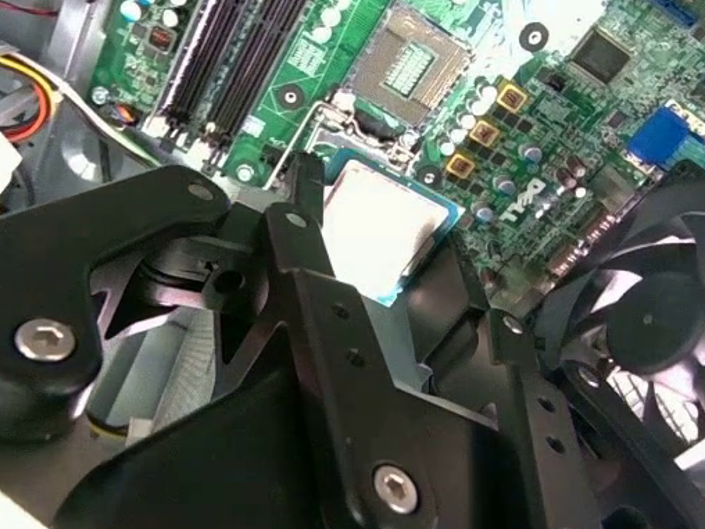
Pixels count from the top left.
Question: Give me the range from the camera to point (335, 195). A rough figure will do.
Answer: 14 cm.

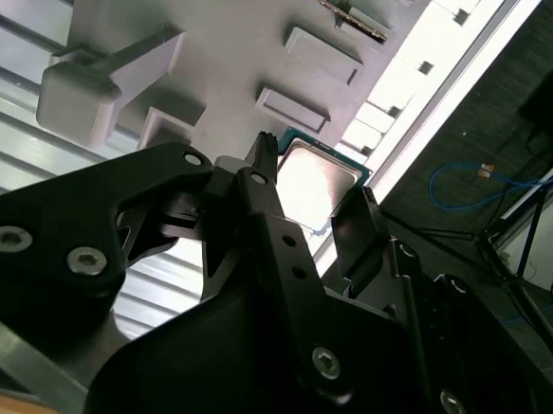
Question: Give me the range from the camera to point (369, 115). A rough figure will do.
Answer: 30 cm.

